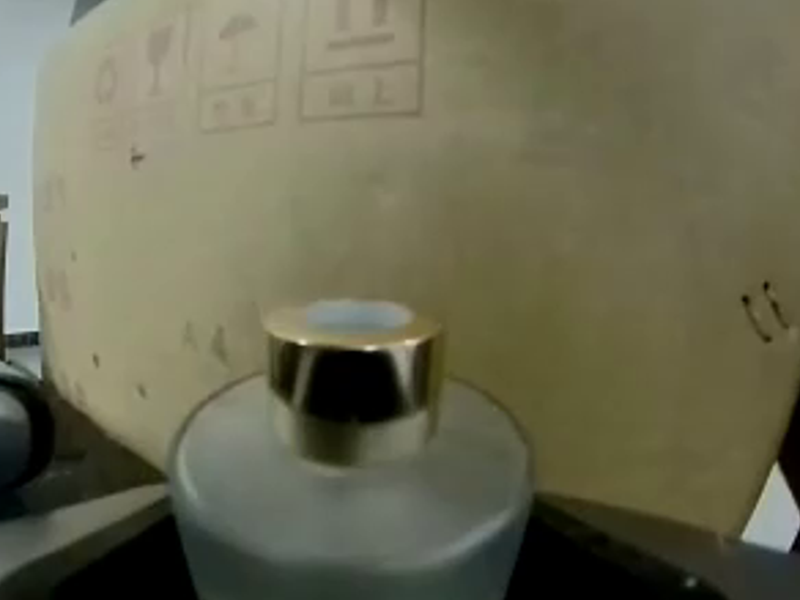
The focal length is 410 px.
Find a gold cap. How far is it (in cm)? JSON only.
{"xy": [354, 371], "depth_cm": 5.7}
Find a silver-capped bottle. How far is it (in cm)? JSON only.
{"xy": [390, 458], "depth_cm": 5.9}
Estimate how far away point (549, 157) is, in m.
0.115
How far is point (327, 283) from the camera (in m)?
0.157
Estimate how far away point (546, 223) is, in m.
0.118
